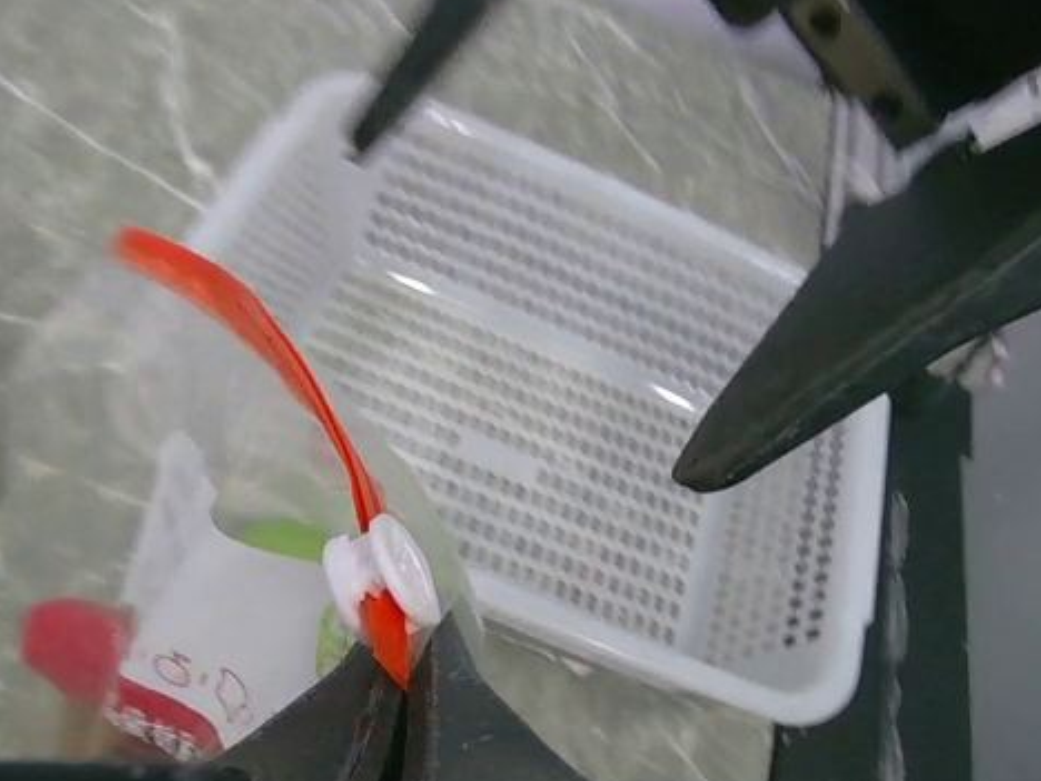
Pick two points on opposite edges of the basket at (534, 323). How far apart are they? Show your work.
Real span ≈ 35.4 cm
Edge pixels: (190, 235), (878, 550)
Apparent span = sqrt((878 - 190)^2 + (550 - 235)^2) = 757 px
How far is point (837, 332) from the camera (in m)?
0.14
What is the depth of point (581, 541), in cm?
49.7
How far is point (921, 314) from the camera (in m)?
0.12
